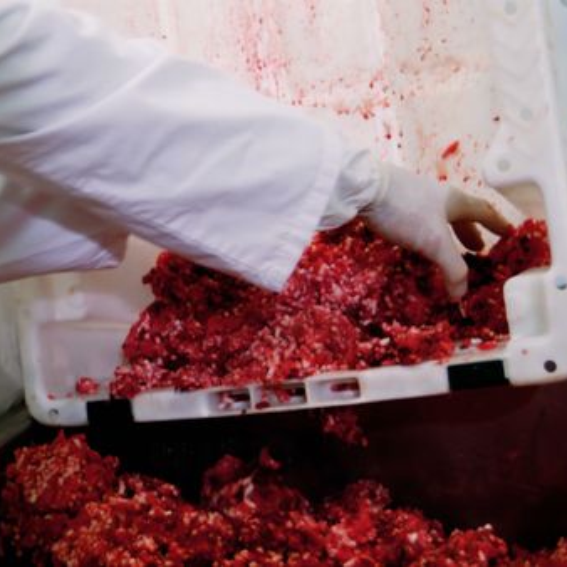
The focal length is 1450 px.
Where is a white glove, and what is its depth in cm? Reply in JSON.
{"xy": [415, 213], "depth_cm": 142.3}
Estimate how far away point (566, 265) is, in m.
1.302
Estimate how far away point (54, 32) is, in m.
1.244
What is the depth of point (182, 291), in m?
1.568
